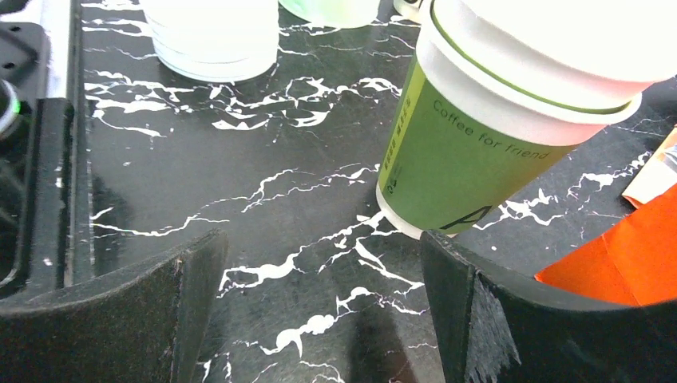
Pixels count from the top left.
Prompt: gap between jaw tips and the lidless green cup located at (481,136)? No need to be exact.
Response: About 3 inches.

